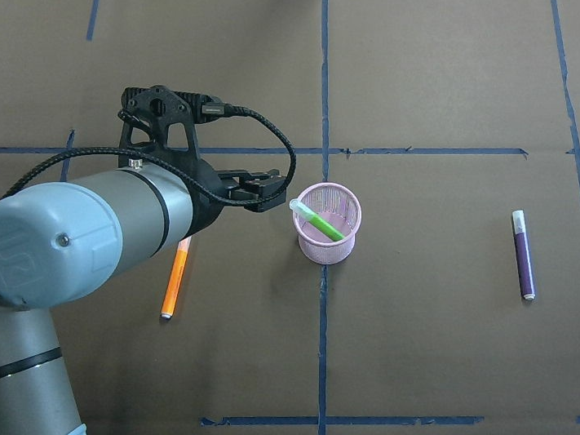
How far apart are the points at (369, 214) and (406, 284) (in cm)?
11.9
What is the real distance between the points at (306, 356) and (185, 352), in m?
0.167
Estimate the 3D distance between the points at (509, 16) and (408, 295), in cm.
53.0
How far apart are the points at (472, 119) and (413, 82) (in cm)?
11.5
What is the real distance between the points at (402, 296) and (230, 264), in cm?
25.4
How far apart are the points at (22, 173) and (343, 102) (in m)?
0.513
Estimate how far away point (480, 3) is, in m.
1.000
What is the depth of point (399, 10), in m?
0.994
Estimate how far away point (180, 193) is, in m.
0.463
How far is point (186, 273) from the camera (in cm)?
81.9
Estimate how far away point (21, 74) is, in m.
0.938
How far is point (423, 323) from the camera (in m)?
0.805
